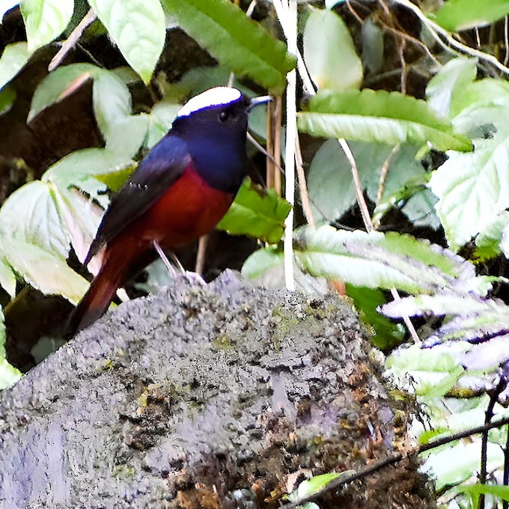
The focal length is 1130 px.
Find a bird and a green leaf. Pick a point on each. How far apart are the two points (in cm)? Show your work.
Bird: at (171, 194), depth ~ 69.1 cm
Green leaf: at (378, 120), depth ~ 66.4 cm
Offset across the image ~ 13.2 cm
Depth offset = 69.1 - 66.4 = 2.7 cm
Distance = sqrt(offset across the image**2 + depth offset**2) = sqrt(13.2**2 + 2.7**2) = 13.5 cm
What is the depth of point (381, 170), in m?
0.76
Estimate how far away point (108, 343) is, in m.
0.56
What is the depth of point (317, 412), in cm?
50.0
